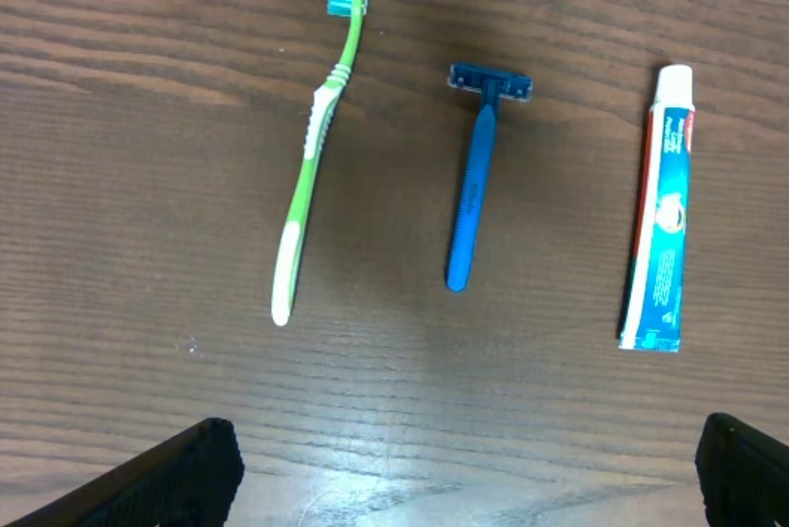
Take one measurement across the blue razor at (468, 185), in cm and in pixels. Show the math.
Physical span ≈ 11.1 cm
Opposite edges: (448, 287), (493, 69)
Apparent span = √((493 - 448)² + (287 - 69)²) = 223 px
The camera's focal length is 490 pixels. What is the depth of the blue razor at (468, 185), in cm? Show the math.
Depth = focal length · physical span / apparent span = 490 · 11.1 / 223 = 24.4 cm
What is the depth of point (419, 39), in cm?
25.1
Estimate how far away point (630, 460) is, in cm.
24.9
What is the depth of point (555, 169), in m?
0.254
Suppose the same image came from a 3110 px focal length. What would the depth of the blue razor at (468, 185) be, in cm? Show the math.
Depth = focal length · physical span / apparent span = 3110 · 11.1 / 223 = 154.8 cm
